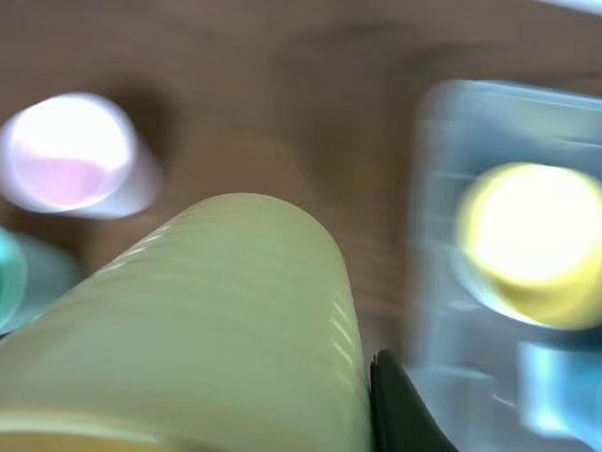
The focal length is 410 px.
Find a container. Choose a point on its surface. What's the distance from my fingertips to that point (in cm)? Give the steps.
Where the fingertips would meet: at (351, 371), depth: about 9.5 cm
Container: at (74, 168), depth: about 30.9 cm
Ahead = object depth - fingertip depth = 30.9 - 9.5 = 21.4 cm
Right of the fingertips: about -21.4 cm
Down from the fingertips: about -7.8 cm
Total distance = sqrt(ahead^2 + right^2 + down^2) = sqrt(21.4^2 + (-21.4)^2 + (-7.8)^2) = 31.3 cm
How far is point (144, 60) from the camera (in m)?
0.367
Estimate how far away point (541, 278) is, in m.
0.336
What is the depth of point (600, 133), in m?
0.401
